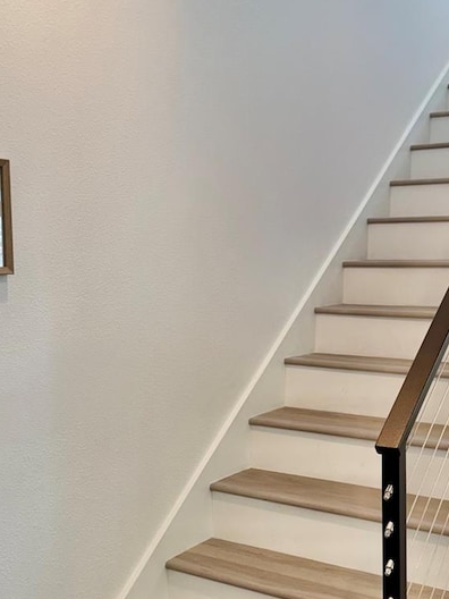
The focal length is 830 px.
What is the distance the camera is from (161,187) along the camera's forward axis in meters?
2.54

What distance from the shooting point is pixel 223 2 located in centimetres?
282

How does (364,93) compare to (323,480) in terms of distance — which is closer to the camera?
(323,480)

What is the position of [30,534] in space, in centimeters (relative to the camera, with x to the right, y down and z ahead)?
(-49, 60, 209)

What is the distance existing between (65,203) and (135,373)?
0.55 meters

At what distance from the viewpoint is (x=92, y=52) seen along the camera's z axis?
7.45 feet

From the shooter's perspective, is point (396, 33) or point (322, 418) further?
point (396, 33)

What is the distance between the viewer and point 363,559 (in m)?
2.42

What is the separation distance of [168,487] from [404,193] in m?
1.94

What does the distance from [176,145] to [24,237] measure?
71cm

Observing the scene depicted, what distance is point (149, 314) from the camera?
2491 millimetres

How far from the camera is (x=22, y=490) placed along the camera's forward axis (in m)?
2.07

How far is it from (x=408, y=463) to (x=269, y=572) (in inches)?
20.7

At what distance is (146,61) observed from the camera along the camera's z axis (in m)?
2.47

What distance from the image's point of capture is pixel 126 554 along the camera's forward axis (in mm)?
2419

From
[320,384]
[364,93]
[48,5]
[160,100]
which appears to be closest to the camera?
[48,5]

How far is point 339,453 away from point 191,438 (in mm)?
497

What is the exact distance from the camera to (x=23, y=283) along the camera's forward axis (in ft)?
6.79

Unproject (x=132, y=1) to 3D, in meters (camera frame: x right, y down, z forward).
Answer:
(-0.26, -0.84, 2.41)

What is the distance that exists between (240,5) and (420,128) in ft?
5.15

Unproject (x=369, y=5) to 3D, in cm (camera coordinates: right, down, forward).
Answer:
(65, -131, 380)

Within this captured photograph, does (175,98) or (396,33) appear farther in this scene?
(396,33)

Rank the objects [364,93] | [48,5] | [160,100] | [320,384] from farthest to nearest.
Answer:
[364,93] → [320,384] → [160,100] → [48,5]
